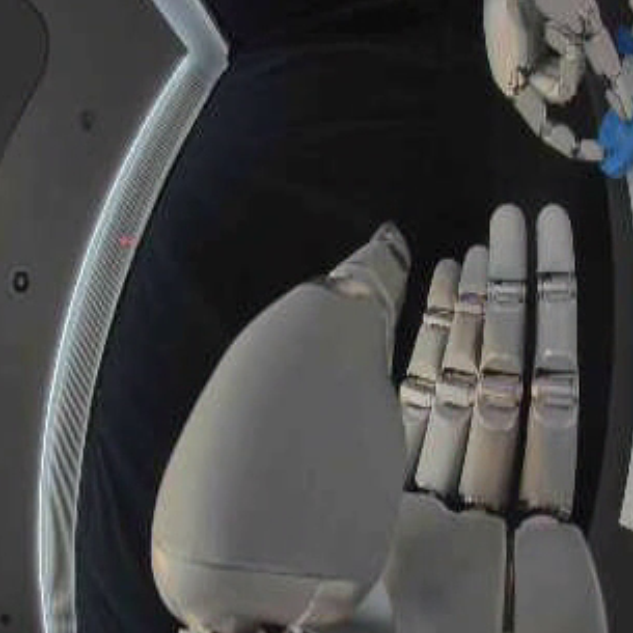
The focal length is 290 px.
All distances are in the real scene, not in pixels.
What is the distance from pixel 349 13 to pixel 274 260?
1023mm

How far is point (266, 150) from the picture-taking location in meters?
0.909

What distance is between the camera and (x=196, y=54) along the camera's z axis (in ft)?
4.001

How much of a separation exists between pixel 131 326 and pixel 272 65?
1069mm

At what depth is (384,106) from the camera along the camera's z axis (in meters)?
0.763

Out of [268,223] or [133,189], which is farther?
[133,189]

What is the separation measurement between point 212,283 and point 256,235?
0.176 meters

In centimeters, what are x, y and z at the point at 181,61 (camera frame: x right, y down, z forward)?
(-74.1, -105.6, 117.3)

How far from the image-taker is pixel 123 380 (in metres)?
0.905

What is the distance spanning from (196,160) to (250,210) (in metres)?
0.472

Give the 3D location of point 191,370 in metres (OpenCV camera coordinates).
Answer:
(-0.362, 0.122, 0.773)

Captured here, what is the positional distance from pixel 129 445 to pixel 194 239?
0.601m

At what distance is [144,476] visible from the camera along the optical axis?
2.474ft

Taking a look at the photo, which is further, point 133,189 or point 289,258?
point 133,189

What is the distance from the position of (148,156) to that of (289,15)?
88.4cm

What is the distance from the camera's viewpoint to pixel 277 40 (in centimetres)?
117.7

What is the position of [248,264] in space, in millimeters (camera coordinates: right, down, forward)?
(-196, -117, 788)

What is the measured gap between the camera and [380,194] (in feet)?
2.230

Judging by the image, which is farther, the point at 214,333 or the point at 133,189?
the point at 133,189

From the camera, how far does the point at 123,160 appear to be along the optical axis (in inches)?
41.55

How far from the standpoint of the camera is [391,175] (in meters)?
0.683
